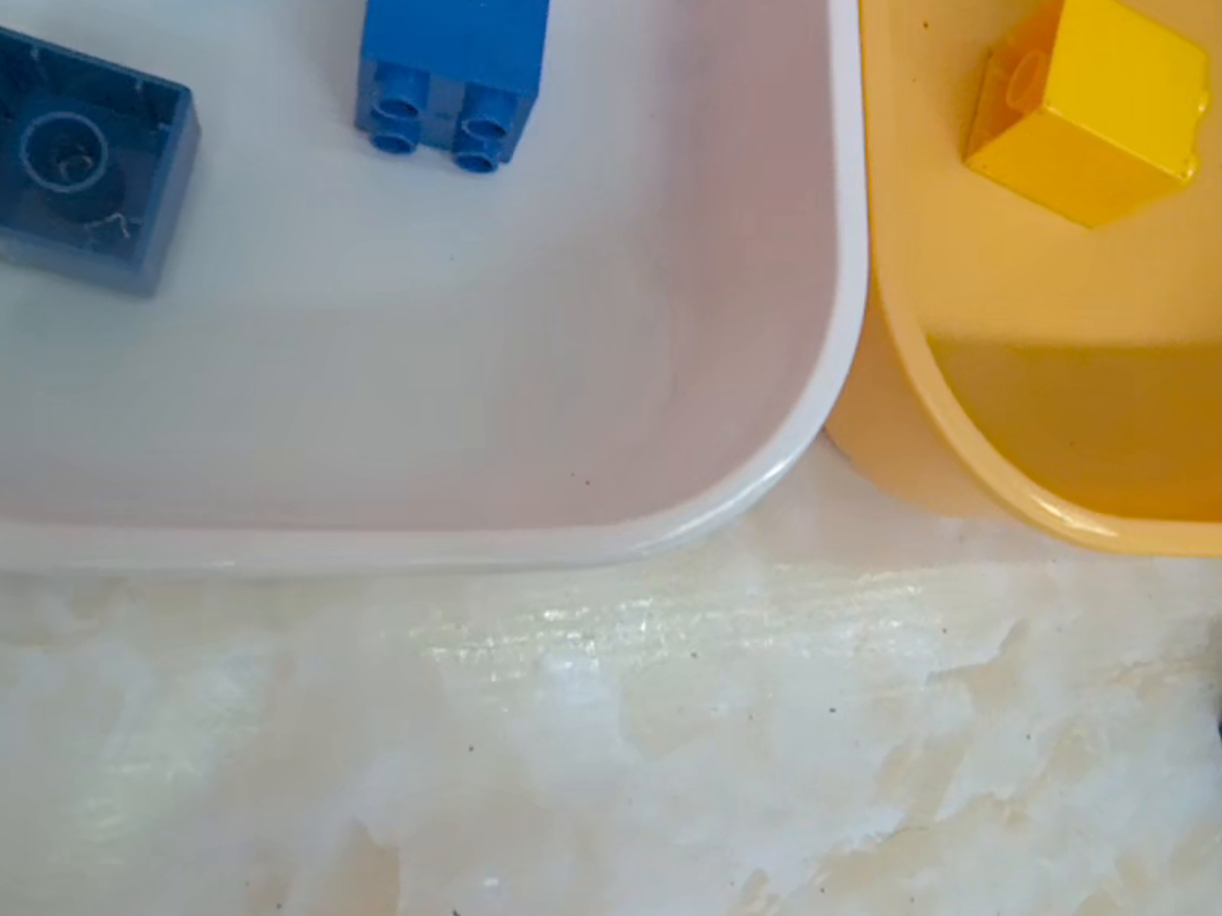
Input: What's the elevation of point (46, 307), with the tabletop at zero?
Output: Approx. 0.0 centimetres.
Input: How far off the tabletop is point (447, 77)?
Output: Approx. 3.3 centimetres.
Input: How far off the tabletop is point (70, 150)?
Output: Approx. 2.0 centimetres.
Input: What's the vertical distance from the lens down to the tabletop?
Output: Approx. 22.0 centimetres.
